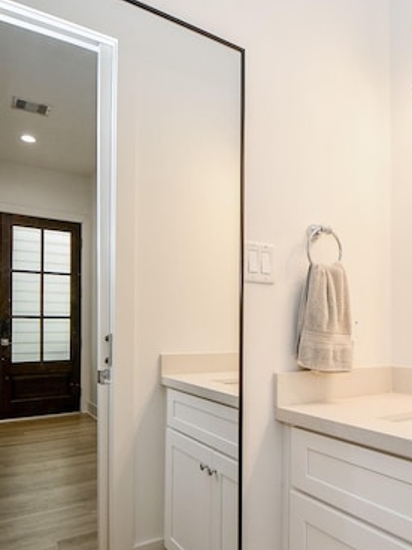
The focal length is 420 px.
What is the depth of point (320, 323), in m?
1.343
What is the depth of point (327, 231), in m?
1.428
